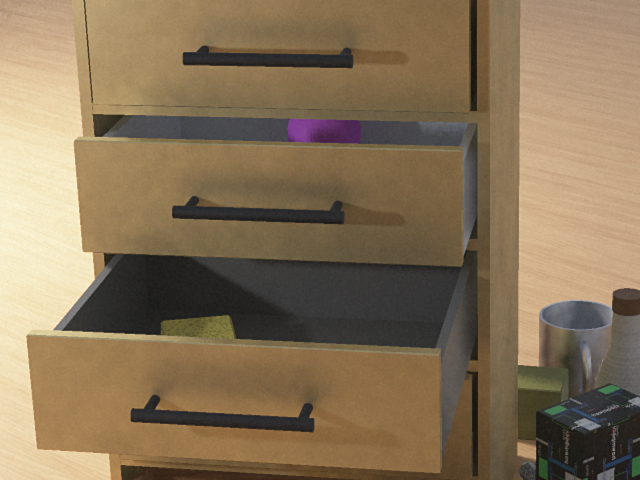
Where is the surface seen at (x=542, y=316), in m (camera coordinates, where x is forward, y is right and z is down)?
(2.073, 0.255, 0.088)

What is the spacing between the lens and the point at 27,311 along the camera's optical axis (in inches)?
93.31

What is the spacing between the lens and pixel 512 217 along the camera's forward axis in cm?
177.1

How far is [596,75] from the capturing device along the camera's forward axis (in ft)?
11.048

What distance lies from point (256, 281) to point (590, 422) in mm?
334

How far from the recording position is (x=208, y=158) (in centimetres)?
150.0

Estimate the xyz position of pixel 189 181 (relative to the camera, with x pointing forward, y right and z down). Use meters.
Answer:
(1.511, -0.109, -0.049)

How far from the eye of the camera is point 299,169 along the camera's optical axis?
1.489 metres

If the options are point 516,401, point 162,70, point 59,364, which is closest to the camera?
point 59,364

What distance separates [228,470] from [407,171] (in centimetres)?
37.6

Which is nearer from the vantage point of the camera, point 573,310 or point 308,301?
point 308,301

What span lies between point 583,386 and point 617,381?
24.7 centimetres

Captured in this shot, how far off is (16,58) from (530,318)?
65.48 inches

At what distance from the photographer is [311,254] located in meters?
1.513

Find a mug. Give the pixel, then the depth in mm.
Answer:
[575,340], 2022 mm

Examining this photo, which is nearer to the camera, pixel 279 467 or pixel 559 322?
pixel 279 467

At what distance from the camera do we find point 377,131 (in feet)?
5.819

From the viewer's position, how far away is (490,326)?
1588 millimetres
